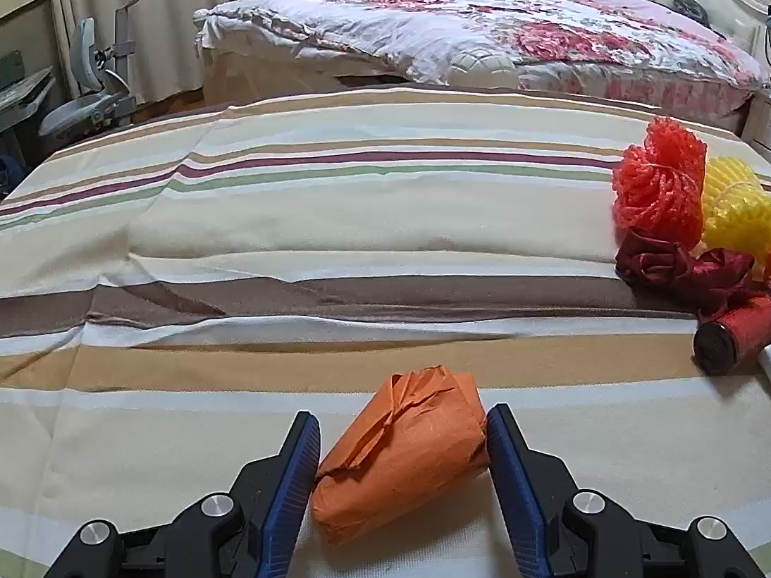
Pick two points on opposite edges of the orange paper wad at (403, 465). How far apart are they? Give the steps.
Real size ≈ 3.1 cm
Opposite edges: (367, 403), (425, 504)
Size in pixels = √((425 - 367)² + (504 - 403)²) = 116 px
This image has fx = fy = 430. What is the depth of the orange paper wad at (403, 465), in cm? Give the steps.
Distance = focal length · real size / size in pixels = 430 · 3.1 / 116 = 11.5 cm
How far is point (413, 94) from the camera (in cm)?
35.0
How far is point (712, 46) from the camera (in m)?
1.02
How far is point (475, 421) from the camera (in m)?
0.11
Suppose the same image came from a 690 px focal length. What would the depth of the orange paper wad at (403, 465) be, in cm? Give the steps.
Distance = focal length · real size / size in pixels = 690 · 3.1 / 116 = 18.4 cm
